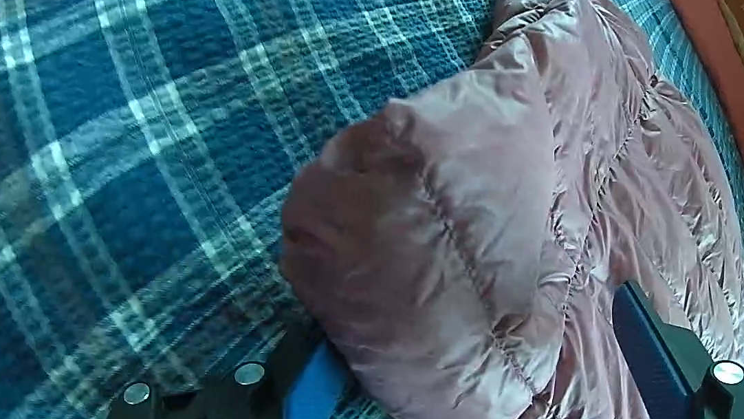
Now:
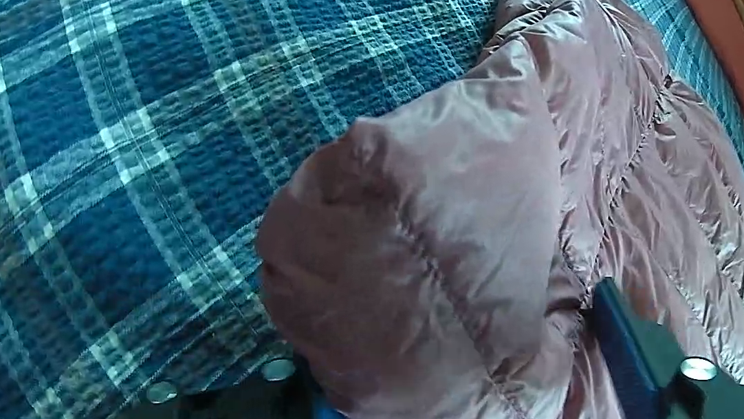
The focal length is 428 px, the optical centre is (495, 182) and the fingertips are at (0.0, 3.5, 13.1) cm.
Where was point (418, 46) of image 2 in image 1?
[424, 38]
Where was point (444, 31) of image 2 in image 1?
[447, 25]
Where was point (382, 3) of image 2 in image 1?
out of view
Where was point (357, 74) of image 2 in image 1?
[369, 62]
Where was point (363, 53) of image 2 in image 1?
[375, 42]
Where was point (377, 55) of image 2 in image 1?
[387, 45]
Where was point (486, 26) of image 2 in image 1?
[485, 22]
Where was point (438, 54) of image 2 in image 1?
[441, 46]
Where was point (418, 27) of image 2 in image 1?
[424, 21]
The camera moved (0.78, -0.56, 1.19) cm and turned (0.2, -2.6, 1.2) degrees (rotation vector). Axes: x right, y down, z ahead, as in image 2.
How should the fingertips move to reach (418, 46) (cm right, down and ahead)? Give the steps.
In image 1: (424, 38)
Lens distortion: small
Without the rotation = (424, 38) rotated by (-0.2, 2.6, -1.2) degrees = (441, 42)
Parallax in x = 441 - 418 = 23 px
Pixels from centre = 441 - 495 = -54 px
Depth = (focal length * move right - pixels from centre * move ahead) / parallax = (428 * 0.78 - (-54) * 1.19) / 23 = (333.84 - (-64.26)) / 23 = 398.1 / 23 = 17.3 cm
Right of the camera: about -3.3 cm
Down from the camera: about -5.8 cm
From the fingertips = (right, down, depth) - fingertips = (-3.3, -5.8, 17.3) - (0.0, 3.5, 13.1) = (-3.3, -9.3, 4.2) cm
Between the fingers? no
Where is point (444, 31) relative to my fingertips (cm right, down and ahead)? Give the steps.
In image 1: (447, 25)
Lens distortion: small
Without the rotation = (447, 25) rotated by (-0.2, 2.6, -1.2) degrees = (463, 28)
Parallax in x = 463 - 444 = 19 px
Pixels from centre = 463 - 495 = -32 px
Depth = (focal length * move right - pixels from centre * move ahead) / parallax = (428 * 0.78 - (-32) * 1.19) / 19 = (333.84 - (-38.08)) / 19 = 371.92 / 19 = 19.6 cm
Right of the camera: about -2.5 cm
Down from the camera: about -7.3 cm
From the fingertips = (right, down, depth) - fingertips = (-2.5, -7.3, 19.6) - (0.0, 3.5, 13.1) = (-2.5, -10.8, 6.5) cm
Between the fingers? no
